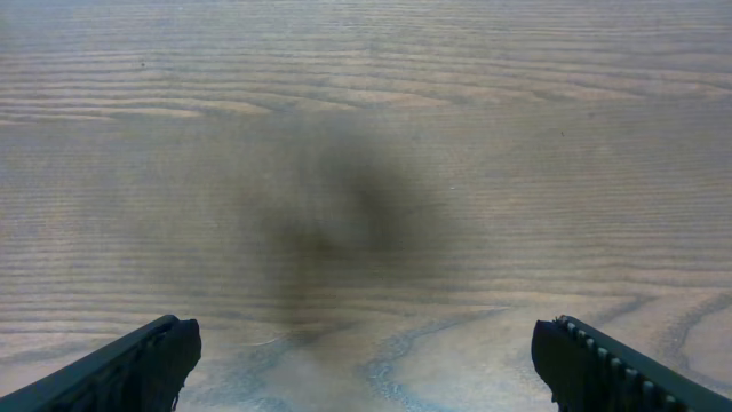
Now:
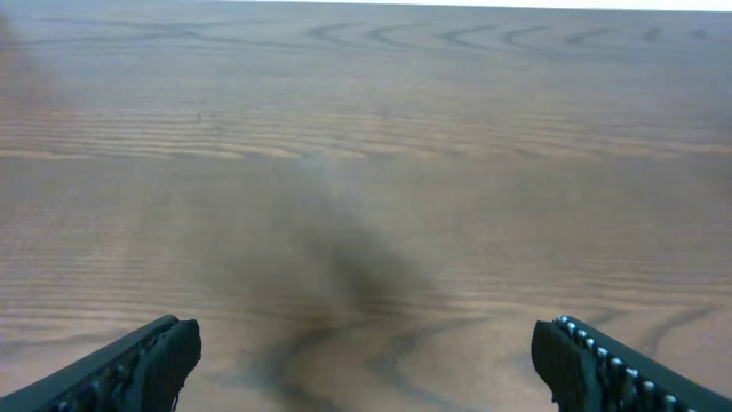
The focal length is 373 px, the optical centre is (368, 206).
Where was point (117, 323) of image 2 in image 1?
[68, 336]
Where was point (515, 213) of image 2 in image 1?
[532, 177]
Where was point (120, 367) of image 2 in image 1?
on the gripper
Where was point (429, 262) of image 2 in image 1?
[429, 245]
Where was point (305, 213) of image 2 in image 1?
[280, 187]
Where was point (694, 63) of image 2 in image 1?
out of view
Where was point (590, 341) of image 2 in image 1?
on the gripper
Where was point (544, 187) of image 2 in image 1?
[569, 141]
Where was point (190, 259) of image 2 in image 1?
[146, 252]
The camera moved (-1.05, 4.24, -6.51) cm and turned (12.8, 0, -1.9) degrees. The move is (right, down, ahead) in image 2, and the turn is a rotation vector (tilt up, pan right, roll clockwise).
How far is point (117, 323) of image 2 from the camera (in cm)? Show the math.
Match in image 1: (68, 336)
Lens distortion: small
With the camera's turn undone = (68, 336) rotated by (-12.8, 0, 1.9) degrees = (29, 427)
Parallax in y = 427 − 323 = 104 px
Pixels from centre = 427 − 206 = 221 px
Depth = (focal length × move down − pixels from centre × move ahead) ÷ parallax = (373 × 4.24 − 221 × (-6.51)) ÷ 104 = (1581.52 − (-1438.71)) ÷ 104 = 3020.23 ÷ 104 = 29.0 cm
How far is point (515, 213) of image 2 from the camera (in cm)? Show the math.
Match in image 1: (532, 177)
Lens distortion: small
With the camera's turn undone = (532, 177) rotated by (-12.8, 0, 1.9) degrees = (533, 266)
Parallax in y = 266 − 213 = 53 px
Pixels from centre = 266 − 206 = 60 px
Depth = (focal length × move down − pixels from centre × move ahead) ÷ parallax = (373 × 4.24 − 60 × (-6.51)) ÷ 53 = (1581.52 − (-390.6)) ÷ 53 = 1972.12 ÷ 53 = 37.2 cm
